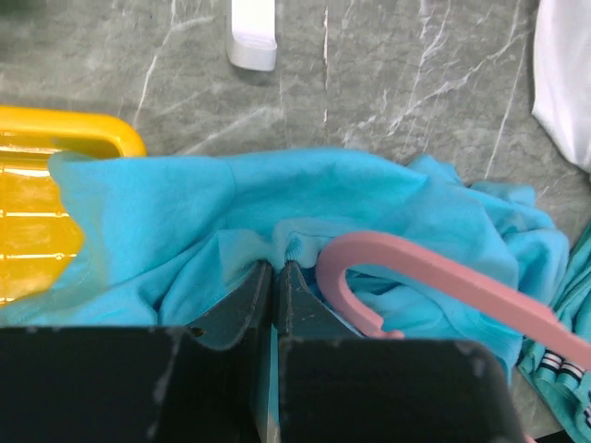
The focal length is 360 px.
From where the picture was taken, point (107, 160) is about 16.5 cm away.
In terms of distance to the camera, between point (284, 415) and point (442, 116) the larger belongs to point (442, 116).
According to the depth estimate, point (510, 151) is 34.6 cm from the camera.
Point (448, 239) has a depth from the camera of 23.6 cm.
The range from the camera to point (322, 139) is 27.4 cm.
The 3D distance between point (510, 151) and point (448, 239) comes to 17.4 cm.
